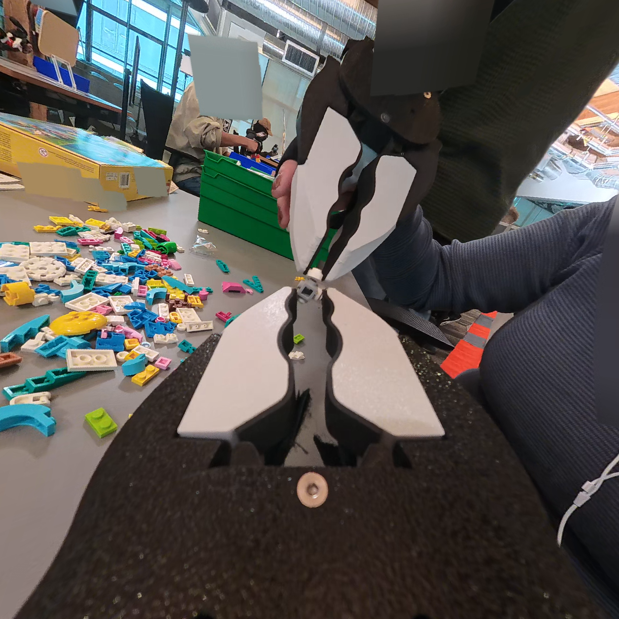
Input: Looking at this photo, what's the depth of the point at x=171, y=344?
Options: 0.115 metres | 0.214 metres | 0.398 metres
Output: 0.214 metres
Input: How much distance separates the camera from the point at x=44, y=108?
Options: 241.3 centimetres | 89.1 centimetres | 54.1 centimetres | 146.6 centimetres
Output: 241.3 centimetres
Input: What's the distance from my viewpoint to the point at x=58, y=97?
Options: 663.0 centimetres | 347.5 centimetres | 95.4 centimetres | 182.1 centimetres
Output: 182.1 centimetres
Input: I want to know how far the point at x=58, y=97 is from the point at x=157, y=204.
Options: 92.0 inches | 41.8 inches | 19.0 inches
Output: 92.0 inches
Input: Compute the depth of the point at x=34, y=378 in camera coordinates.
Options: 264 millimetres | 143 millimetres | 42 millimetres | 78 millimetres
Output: 143 millimetres
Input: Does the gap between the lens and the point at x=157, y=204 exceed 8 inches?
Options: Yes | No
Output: Yes
